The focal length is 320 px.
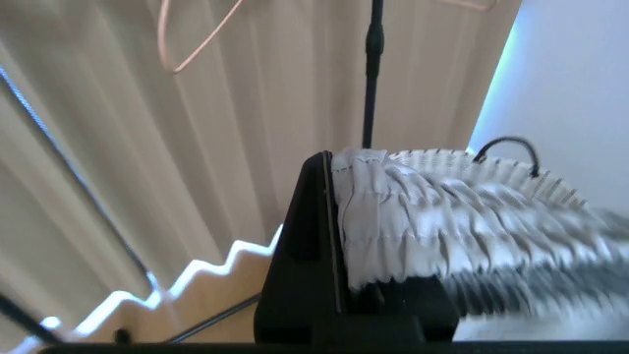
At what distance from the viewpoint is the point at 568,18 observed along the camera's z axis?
972mm

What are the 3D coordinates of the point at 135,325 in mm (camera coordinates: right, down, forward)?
(-554, 474, 1013)

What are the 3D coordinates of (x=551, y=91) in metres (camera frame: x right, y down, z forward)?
(0.813, -0.284, 1.075)

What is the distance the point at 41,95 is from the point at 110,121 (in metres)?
0.131

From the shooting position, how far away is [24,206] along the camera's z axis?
0.755 m

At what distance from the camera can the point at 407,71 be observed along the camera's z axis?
99.2 centimetres

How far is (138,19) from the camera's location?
0.626m

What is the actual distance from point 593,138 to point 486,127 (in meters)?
0.373

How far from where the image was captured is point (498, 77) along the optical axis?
1.218m

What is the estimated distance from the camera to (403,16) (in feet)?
2.894

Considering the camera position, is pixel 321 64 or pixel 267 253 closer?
pixel 321 64

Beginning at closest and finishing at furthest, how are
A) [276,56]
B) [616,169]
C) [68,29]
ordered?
[68,29] < [276,56] < [616,169]

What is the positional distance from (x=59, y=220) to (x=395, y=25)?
1025mm

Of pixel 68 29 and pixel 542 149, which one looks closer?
pixel 68 29

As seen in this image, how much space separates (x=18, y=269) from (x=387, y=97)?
3.610 ft

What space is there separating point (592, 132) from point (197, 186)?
123.7cm

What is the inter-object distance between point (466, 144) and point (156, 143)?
48.28 inches

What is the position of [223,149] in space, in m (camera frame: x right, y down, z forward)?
(-0.233, -0.071, 0.869)

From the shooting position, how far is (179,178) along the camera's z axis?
0.849m

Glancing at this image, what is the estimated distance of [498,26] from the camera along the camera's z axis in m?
1.084

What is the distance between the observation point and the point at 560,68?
1.030m

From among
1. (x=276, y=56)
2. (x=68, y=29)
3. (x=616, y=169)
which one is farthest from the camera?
(x=616, y=169)

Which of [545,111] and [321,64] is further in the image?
[545,111]
